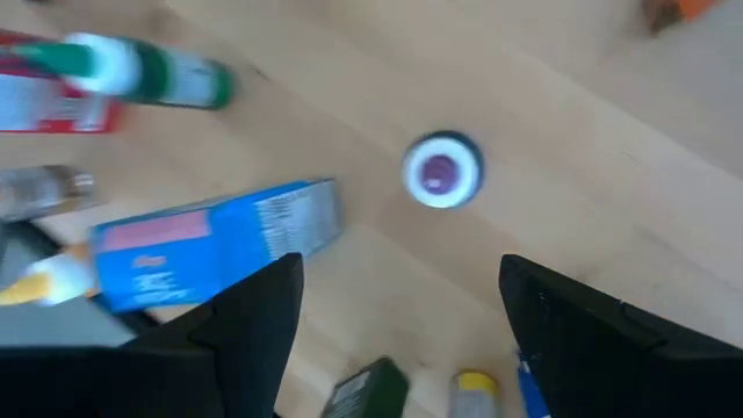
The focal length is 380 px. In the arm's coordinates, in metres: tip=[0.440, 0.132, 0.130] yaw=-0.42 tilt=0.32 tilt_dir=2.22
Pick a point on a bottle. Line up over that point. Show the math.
Bottle: at (120, 67)
Where the gripper would land: (448, 192)
Offset right in the image: about -0.155 m
Offset up in the image: about 0.069 m
Image right, in the arm's axes = (cos(yaw), sin(yaw)) = (cos(-0.42), sin(-0.42)) = (0.913, -0.408)
Image up, in the arm's axes = (-sin(yaw), cos(yaw)) = (0.408, 0.913)
Move = offset right * image right + offset up * image up = -0.155 * (0.913, -0.408) + 0.069 * (0.408, 0.913) = (-0.113, 0.126) m
Target = tip + move = (0.440, 0.132) + (-0.113, 0.126) = (0.327, 0.258) m
Distance to move = sqrt((-0.113)^2 + 0.126^2) = 0.169 m
Lined up to begin with (within 0.02 m)? 0.169 >= 0.02, so no
